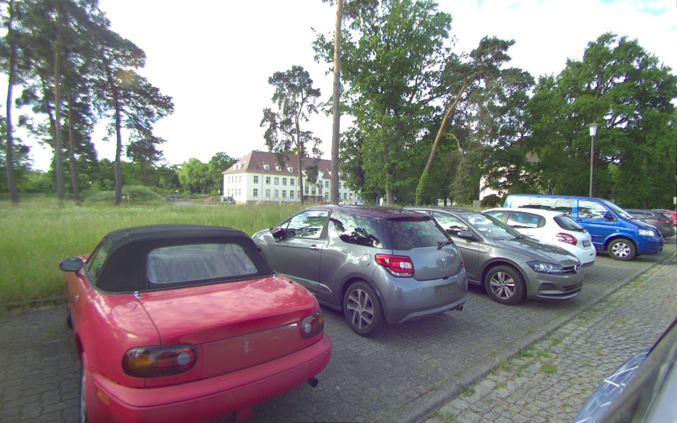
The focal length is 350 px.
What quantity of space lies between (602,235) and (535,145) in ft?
141

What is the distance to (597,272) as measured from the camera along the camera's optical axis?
850cm

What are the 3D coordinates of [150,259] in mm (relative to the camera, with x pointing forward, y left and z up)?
(3605, 1891, -520)

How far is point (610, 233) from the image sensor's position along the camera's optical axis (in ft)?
36.5

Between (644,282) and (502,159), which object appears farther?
(502,159)

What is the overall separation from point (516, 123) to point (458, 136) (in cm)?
1983

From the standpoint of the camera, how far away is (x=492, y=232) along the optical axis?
20.2ft

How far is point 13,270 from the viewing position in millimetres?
5589

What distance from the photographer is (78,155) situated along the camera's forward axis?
144ft

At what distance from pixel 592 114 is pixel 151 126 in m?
65.2

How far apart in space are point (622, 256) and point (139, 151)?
4615 cm

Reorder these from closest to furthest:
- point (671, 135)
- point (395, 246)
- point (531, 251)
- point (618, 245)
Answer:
point (395, 246) < point (531, 251) < point (618, 245) < point (671, 135)

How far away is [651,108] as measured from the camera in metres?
48.1

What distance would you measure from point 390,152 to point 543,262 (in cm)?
3762

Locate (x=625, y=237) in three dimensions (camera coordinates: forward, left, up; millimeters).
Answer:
(10913, -9086, -898)

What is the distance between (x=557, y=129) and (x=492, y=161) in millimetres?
9249

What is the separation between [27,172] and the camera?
255 feet

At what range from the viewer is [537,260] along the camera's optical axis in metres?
5.32

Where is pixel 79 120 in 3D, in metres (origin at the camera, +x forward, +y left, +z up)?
(40.08, 29.15, 9.60)

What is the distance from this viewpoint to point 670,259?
11365 mm

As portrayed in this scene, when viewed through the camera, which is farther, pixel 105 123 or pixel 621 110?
pixel 621 110

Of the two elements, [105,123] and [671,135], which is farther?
[671,135]

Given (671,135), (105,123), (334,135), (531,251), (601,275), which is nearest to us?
(531,251)
